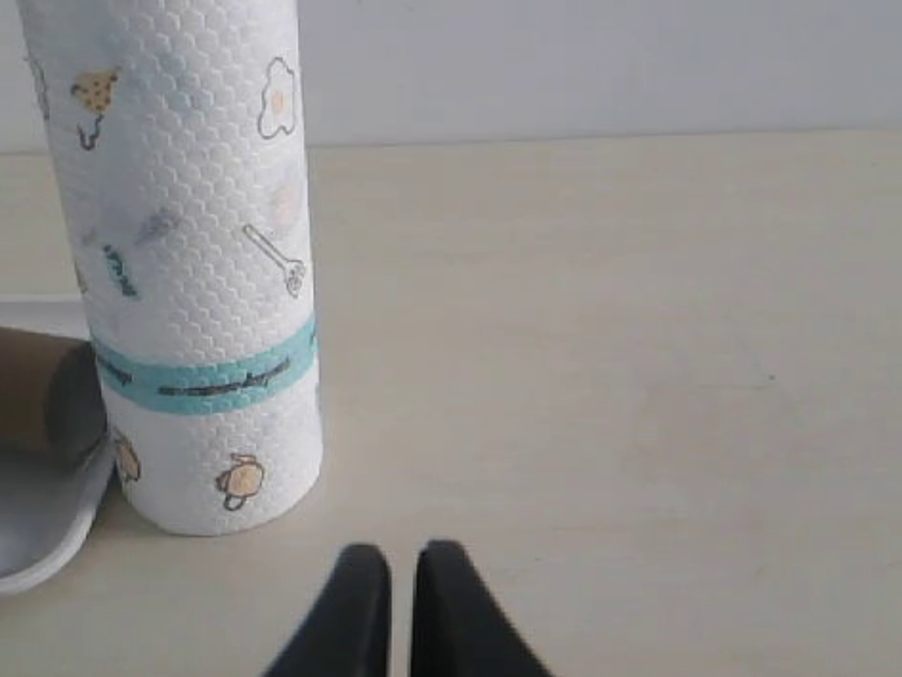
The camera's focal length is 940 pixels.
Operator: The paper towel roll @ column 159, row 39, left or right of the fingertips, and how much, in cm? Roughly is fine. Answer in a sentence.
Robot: Laterally, the paper towel roll @ column 159, row 39 lies away from the gripper tips by 7 centimetres left.
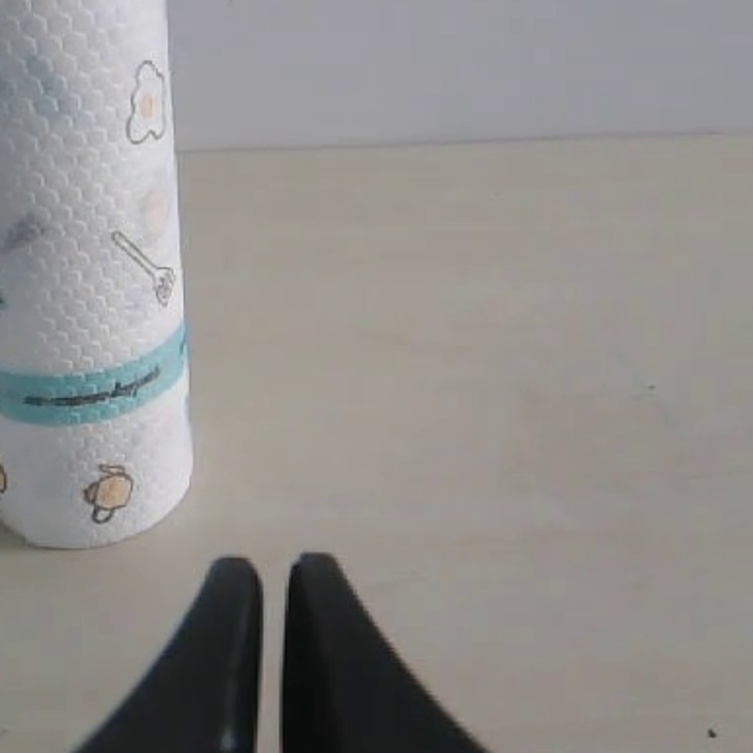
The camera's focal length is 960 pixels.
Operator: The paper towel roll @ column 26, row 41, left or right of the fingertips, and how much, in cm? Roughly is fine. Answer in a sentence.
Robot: Laterally, the paper towel roll @ column 26, row 41 lies away from the gripper tips by 7 centimetres left.
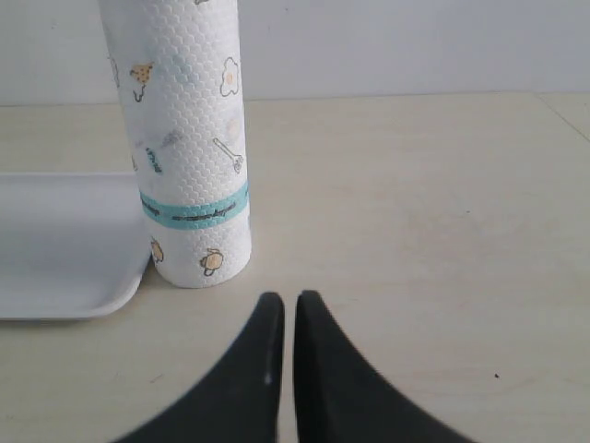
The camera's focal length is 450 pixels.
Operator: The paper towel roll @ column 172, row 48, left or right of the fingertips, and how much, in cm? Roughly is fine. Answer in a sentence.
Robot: Laterally, the paper towel roll @ column 172, row 48 lies away from the gripper tips by 7 centimetres left.
